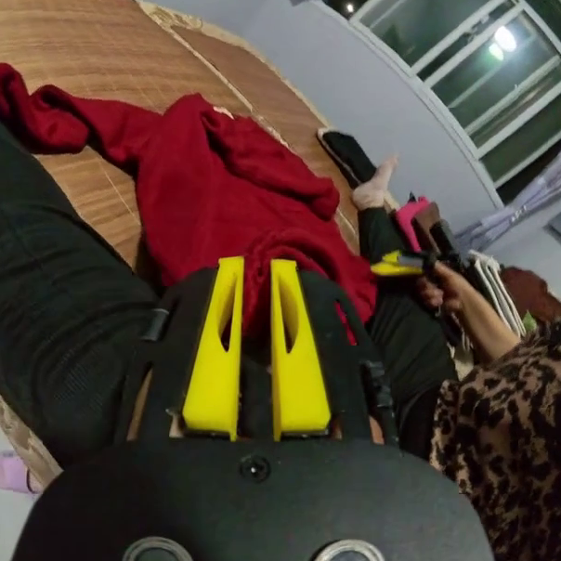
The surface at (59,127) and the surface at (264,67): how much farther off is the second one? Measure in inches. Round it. approximately 37 in
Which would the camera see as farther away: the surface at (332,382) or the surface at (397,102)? the surface at (397,102)
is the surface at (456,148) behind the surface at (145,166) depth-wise yes
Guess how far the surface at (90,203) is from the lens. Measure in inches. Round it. approximately 11 in
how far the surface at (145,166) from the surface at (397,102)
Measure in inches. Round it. approximately 90 in
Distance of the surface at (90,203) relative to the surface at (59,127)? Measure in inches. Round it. approximately 6 in
